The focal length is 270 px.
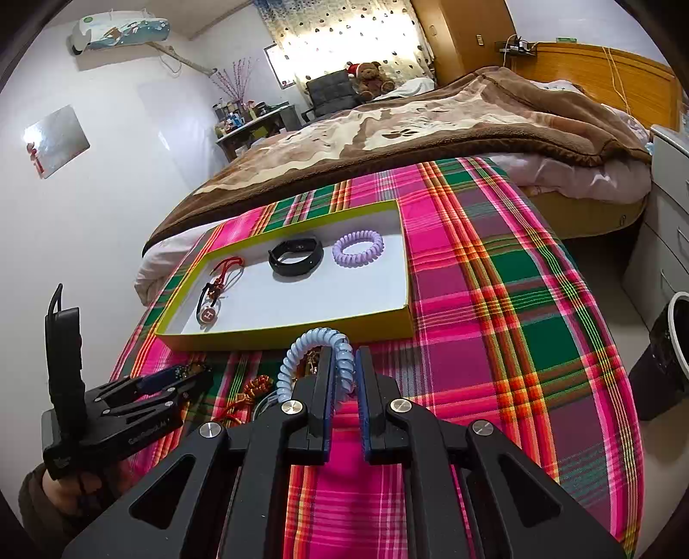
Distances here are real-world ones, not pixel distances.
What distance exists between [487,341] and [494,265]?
0.245 ft

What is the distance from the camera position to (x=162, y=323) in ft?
0.857

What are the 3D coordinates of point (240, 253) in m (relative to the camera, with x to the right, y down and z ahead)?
(-0.137, -0.048, 0.337)

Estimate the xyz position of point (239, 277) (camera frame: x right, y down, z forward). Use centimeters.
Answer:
(-13.2, -1.5, 32.2)

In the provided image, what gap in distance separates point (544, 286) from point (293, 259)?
262 mm

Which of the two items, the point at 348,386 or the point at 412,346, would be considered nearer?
the point at 348,386

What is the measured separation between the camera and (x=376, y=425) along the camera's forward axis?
0.070m

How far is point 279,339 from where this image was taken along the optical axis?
203 mm

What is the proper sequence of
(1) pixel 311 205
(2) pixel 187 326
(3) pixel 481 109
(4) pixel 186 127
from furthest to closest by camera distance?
1. (4) pixel 186 127
2. (3) pixel 481 109
3. (1) pixel 311 205
4. (2) pixel 187 326

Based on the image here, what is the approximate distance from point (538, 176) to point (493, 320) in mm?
483

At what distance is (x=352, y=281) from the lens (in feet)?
0.800

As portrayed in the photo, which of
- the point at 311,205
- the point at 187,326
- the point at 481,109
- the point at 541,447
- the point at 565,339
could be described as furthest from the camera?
the point at 481,109

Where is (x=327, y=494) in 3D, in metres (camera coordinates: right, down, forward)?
(-0.009, 0.121, 0.121)

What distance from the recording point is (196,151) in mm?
1807

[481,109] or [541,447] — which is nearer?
[541,447]

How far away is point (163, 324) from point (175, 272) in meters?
0.203

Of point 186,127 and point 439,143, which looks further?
point 186,127

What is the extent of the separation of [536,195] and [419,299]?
0.502 meters

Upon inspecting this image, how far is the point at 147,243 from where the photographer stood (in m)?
0.749

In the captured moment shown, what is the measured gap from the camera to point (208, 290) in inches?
12.12

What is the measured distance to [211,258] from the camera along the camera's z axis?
1.149ft

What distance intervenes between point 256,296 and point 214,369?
0.091 m

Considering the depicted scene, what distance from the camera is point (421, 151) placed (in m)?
0.478
